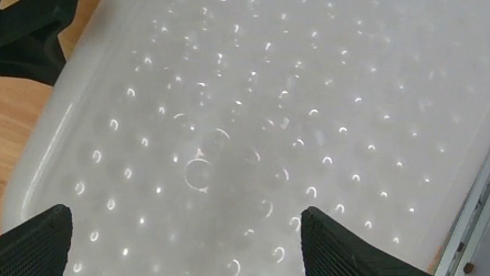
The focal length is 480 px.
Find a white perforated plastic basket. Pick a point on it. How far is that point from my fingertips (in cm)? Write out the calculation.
Where the fingertips would meet: at (184, 217), depth ~ 14.9 cm
White perforated plastic basket: at (294, 74), depth ~ 24.9 cm
Forward = object depth - fingertip depth = 24.9 - 14.9 = 10.0 cm
Right of the fingertips ~ 5.4 cm
Down from the fingertips ~ -6.1 cm
Distance = sqrt(forward**2 + right**2 + down**2) = sqrt(10.0**2 + 5.4**2 + (-6.1)**2) = 12.9 cm
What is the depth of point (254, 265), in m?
0.251
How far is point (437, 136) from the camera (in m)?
0.256
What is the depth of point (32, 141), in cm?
24.4
